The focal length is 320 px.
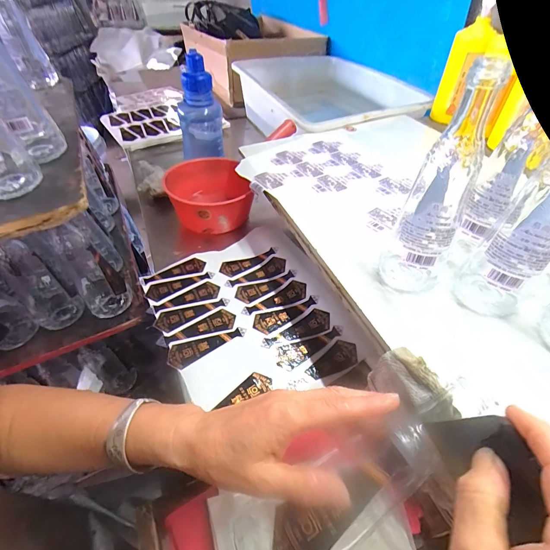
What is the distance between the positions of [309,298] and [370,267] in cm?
13.2

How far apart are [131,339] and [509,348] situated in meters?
0.60

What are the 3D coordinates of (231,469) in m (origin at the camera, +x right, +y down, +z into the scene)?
(-0.029, 0.130, 0.210)

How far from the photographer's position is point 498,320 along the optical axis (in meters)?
0.33

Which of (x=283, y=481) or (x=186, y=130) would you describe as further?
(x=186, y=130)

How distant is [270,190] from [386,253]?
218mm

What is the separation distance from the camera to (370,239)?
413mm

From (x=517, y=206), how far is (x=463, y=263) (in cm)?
7.8

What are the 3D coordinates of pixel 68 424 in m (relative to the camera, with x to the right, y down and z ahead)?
(-0.166, 0.120, 0.254)

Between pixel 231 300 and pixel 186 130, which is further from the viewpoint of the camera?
pixel 186 130

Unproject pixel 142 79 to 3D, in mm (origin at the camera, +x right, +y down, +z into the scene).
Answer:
(-631, -928, 1503)

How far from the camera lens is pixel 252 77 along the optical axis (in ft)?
3.35

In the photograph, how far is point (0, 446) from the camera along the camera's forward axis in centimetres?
25.1

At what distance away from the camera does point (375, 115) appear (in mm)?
696

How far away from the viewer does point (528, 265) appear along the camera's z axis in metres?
0.28

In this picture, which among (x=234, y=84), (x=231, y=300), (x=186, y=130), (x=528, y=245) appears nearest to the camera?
(x=528, y=245)

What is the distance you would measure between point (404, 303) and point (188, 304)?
302 millimetres

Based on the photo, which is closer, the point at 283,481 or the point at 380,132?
the point at 283,481

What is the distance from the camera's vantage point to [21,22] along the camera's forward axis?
51.0 cm

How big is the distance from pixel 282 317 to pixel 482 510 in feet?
1.10

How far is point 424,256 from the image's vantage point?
31.6 centimetres

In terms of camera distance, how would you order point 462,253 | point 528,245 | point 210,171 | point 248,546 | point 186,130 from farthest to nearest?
point 186,130, point 210,171, point 462,253, point 528,245, point 248,546

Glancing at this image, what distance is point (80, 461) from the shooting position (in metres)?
0.25
